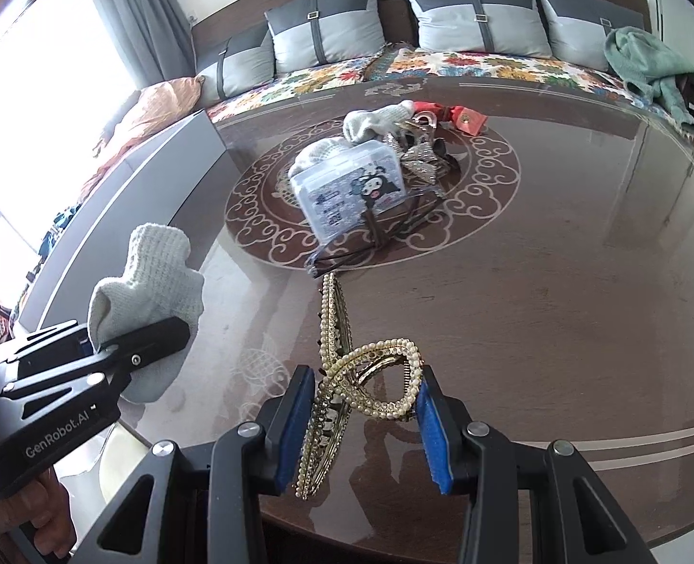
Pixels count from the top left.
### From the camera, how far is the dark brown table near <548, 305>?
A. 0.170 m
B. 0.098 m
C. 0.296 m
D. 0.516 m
A.

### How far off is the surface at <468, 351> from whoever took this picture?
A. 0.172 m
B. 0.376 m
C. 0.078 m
A.

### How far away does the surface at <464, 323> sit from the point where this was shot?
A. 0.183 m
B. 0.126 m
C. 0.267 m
A.

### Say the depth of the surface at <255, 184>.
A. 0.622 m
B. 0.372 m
B.

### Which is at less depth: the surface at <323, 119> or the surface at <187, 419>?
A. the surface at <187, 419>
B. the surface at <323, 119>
A.

